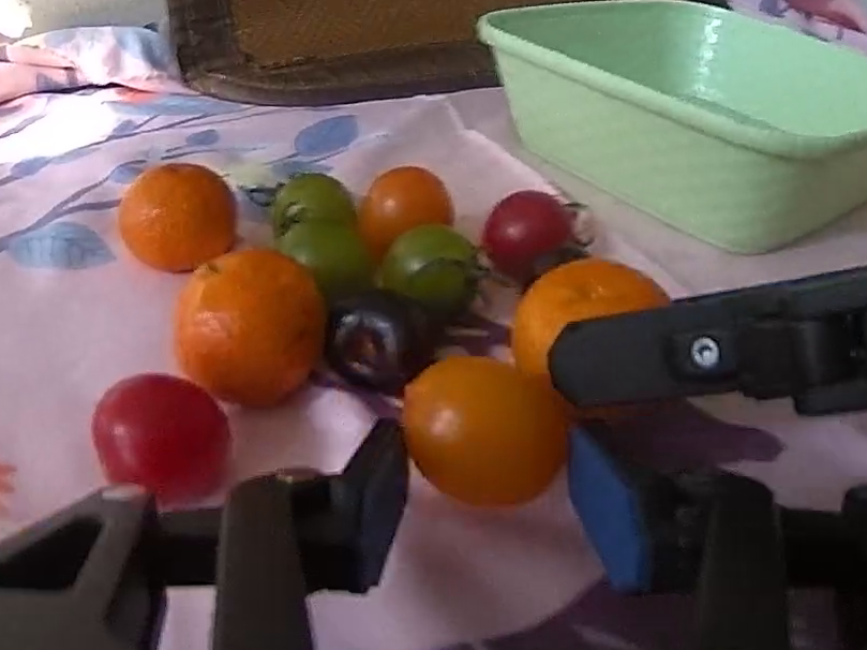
Moving the orange-coloured tomato at x=483, y=432 over to the pale green basket at x=746, y=132 requires a horizontal shift in the frame to the right.
In this shot, the vertical image direction of the dark green tomato at x=383, y=336 with respect to the pale green basket at x=746, y=132 is down.
Carrying the pale green basket at x=746, y=132 to the dark green tomato at x=383, y=336 means a horizontal move to the left in the frame.
toward the pale green basket at x=746, y=132, the camera-relative depth direction for the orange-coloured tomato at x=483, y=432: farther
The pale green basket at x=746, y=132 is the target; the vertical direction the orange-coloured tomato at x=483, y=432 needs to travel in the image is up.
